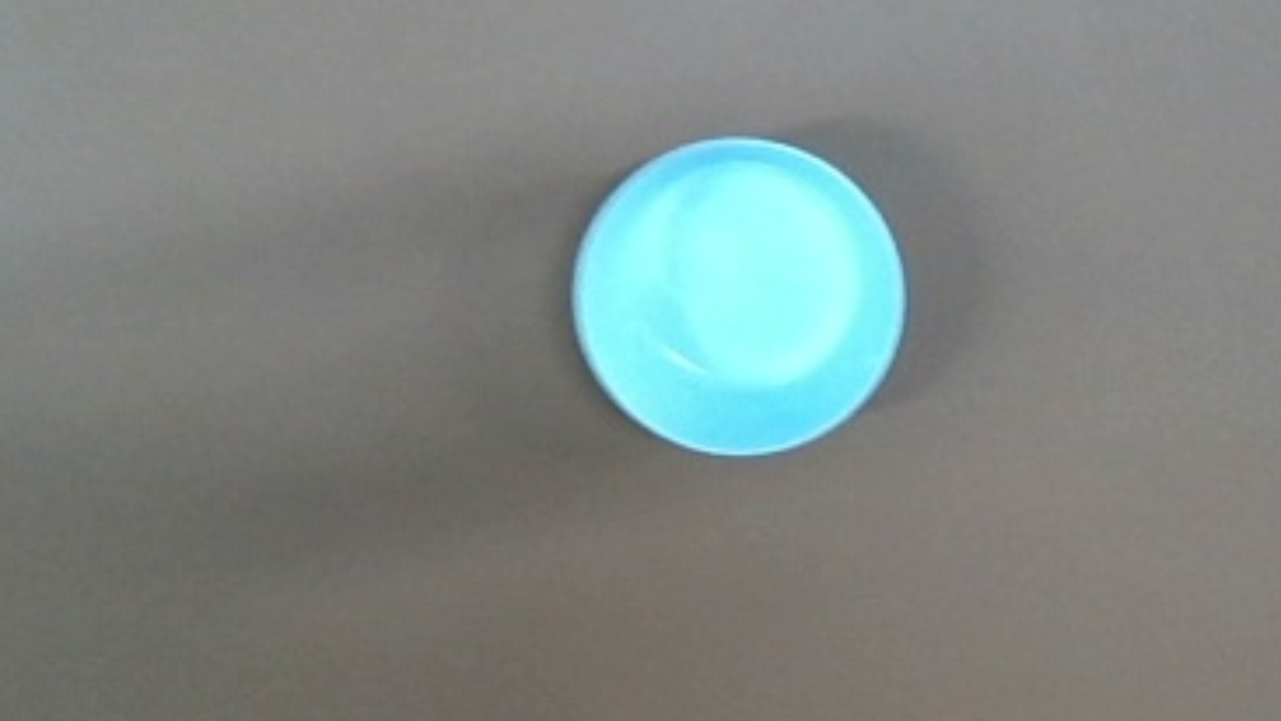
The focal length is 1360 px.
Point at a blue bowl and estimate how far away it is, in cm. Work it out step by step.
Location: (736, 264)
Opposite edges: (575, 295), (904, 295)
Size in pixels = 904 - 575 = 329 px
Actual size ≈ 12.3 cm
Distance = focal length × actual size / size in pixels = 1360 × 12.3 / 329 = 50.8 cm
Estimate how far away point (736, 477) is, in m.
0.561
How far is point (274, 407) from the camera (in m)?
0.551
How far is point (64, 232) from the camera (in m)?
0.532
